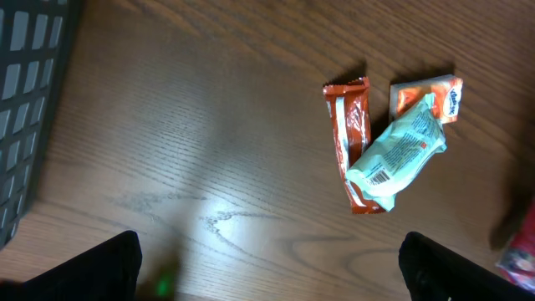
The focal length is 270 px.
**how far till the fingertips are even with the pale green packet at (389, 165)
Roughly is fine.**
Roughly 0.18 meters.

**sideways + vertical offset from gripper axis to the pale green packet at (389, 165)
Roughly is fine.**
It's 0.13 meters to the right and 0.07 meters down.

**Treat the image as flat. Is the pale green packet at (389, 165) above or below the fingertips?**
In the image, the pale green packet at (389, 165) is above the fingertips.

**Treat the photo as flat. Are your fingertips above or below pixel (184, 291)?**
In the photo, the fingertips are above pixel (184, 291).

